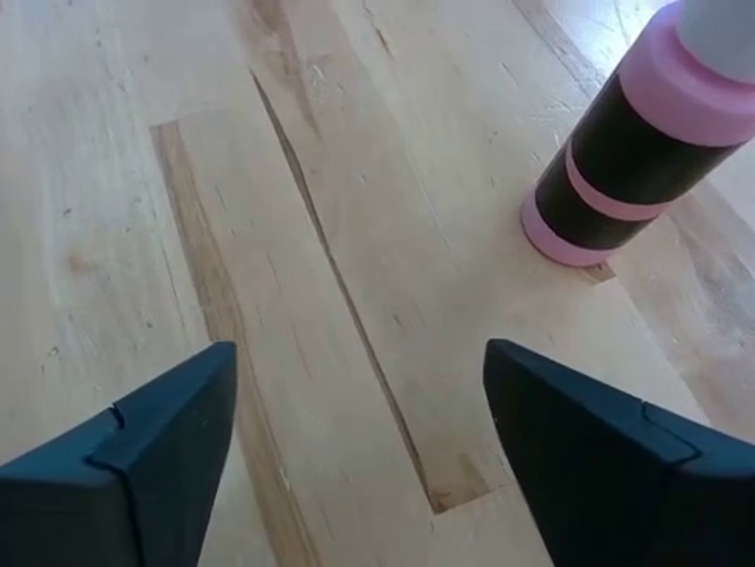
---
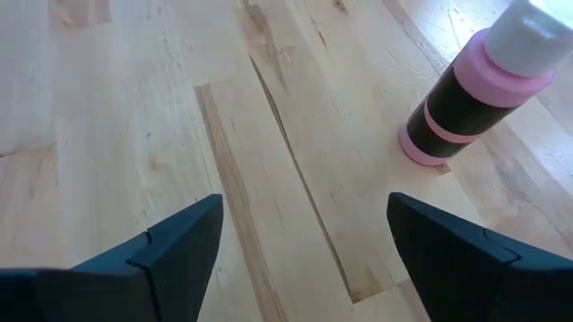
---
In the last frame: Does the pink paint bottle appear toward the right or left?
Right.
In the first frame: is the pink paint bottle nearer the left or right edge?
Right.
